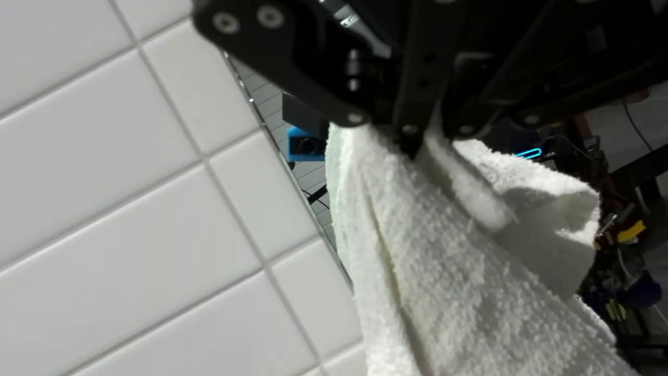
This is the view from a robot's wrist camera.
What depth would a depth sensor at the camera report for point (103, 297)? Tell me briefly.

That's 296 mm.

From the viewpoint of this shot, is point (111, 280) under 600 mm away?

yes

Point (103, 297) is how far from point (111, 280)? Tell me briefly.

Somewhere around 16 mm.

